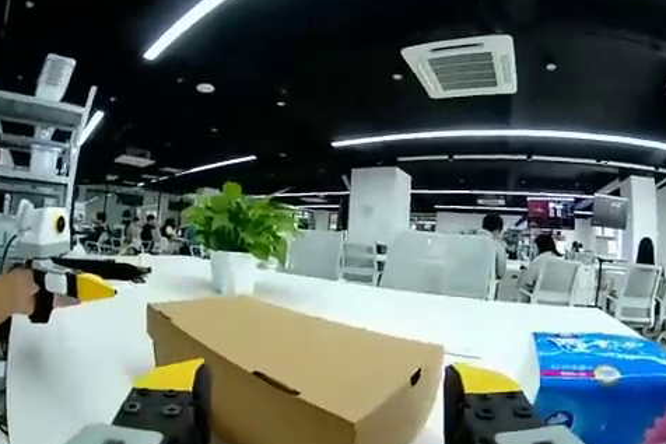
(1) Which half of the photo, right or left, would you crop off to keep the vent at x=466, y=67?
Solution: left
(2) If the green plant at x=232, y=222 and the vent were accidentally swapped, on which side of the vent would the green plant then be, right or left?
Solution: right
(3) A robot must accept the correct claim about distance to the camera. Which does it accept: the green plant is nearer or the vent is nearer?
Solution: the green plant is nearer
